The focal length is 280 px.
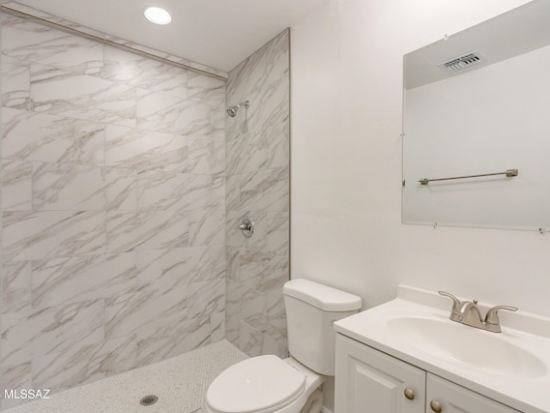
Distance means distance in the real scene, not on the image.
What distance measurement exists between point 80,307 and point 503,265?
7.74 feet

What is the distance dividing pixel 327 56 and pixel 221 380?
71.2 inches

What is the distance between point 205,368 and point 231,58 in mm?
2438

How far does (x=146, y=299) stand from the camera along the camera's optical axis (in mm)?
2156

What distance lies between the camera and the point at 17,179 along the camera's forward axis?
1.71 metres

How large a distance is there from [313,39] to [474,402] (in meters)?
1.87

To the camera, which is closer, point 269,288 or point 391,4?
point 391,4

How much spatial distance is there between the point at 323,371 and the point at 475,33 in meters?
1.62

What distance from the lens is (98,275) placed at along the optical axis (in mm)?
1968

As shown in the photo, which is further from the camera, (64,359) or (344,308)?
(64,359)

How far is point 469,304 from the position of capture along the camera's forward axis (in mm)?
1044

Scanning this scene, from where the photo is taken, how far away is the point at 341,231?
1579mm

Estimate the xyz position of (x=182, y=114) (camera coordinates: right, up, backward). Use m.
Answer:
(-0.76, 0.75, -2.31)

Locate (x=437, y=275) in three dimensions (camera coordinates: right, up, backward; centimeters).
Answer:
(68, -29, -120)

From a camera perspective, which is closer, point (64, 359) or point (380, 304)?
point (380, 304)

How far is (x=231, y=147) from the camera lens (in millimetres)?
2470

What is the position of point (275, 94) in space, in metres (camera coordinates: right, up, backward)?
(0.01, 0.80, -2.01)

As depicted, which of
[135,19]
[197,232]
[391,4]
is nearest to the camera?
[391,4]

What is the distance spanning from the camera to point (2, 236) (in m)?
1.65

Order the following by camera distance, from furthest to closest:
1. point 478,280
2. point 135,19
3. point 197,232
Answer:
1. point 197,232
2. point 135,19
3. point 478,280

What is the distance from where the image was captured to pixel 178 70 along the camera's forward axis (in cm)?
230

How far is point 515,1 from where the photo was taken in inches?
39.8

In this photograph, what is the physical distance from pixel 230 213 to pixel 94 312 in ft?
3.99
